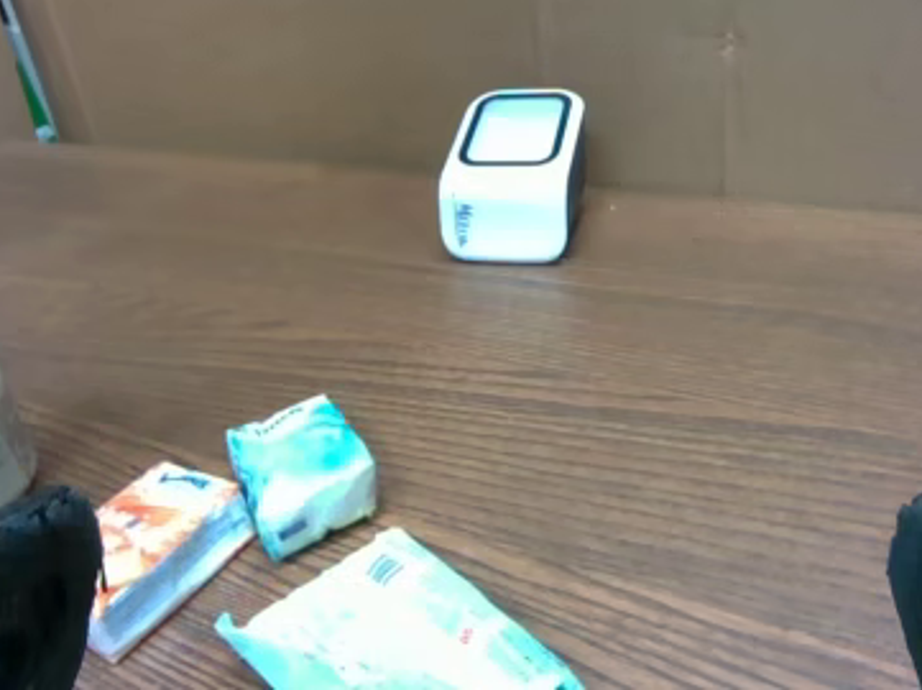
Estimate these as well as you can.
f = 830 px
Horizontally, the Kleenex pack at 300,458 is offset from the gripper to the left.
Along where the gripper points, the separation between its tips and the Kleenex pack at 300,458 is 20.9 cm.
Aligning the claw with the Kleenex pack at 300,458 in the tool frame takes 8.7 cm to the left and 16.6 cm down.
